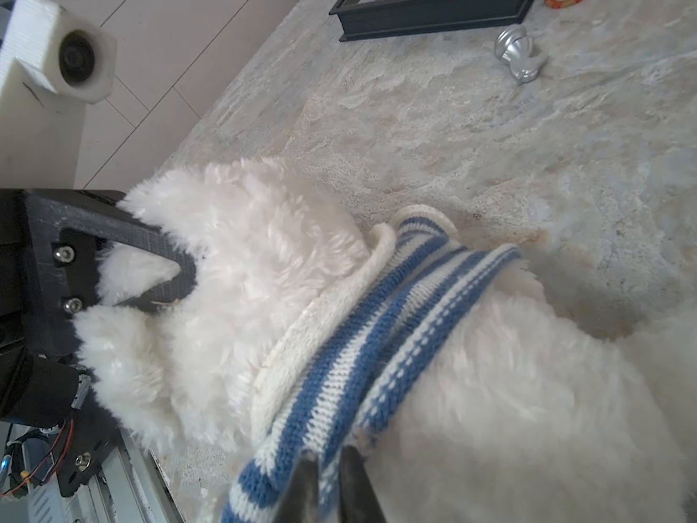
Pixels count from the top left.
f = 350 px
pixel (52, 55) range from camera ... 136 mm
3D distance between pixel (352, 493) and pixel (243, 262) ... 81 mm
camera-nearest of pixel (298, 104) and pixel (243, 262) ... pixel (243, 262)
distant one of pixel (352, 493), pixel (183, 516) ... pixel (183, 516)
